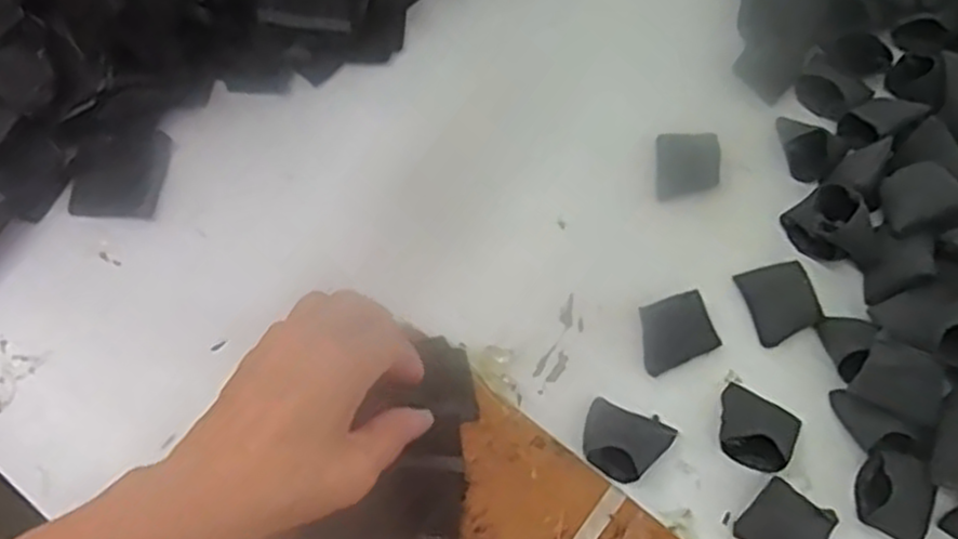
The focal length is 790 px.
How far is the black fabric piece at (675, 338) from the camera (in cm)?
42.3
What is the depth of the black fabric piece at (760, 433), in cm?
39.9
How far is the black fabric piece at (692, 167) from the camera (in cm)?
46.3
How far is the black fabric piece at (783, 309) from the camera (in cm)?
43.2
